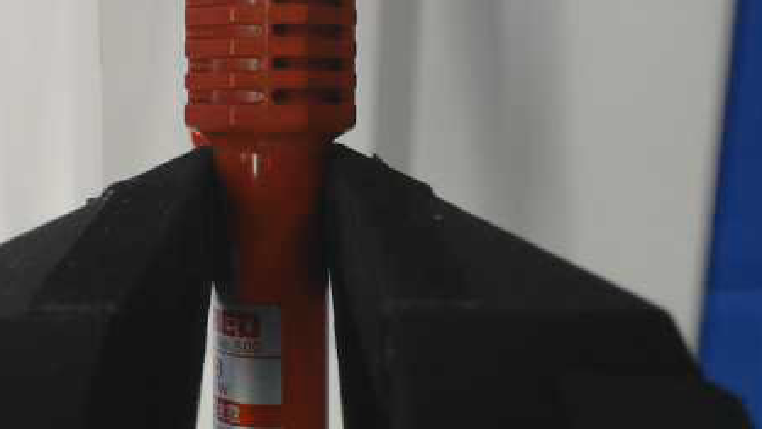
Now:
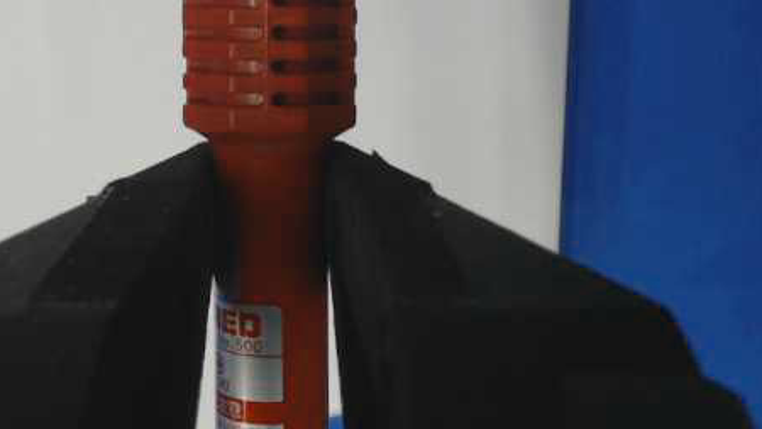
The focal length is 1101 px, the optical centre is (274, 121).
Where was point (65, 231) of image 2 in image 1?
on the gripper
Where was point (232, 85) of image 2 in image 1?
moved
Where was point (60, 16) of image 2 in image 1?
out of view
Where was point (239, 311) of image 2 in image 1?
moved
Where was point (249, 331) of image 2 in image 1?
moved
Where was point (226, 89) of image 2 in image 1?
moved
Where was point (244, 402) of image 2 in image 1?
moved
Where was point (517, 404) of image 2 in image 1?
on the gripper
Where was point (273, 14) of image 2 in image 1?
moved
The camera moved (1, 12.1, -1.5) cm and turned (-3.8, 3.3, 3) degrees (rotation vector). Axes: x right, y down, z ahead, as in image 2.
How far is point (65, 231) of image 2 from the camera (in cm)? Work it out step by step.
In image 1: it moves with the camera, so can't triangulate
Estimated depth ≈ 10.6 cm
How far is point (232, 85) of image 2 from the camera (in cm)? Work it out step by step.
In image 1: it moved, so can't triangulate
Estimated depth ≈ 14.8 cm
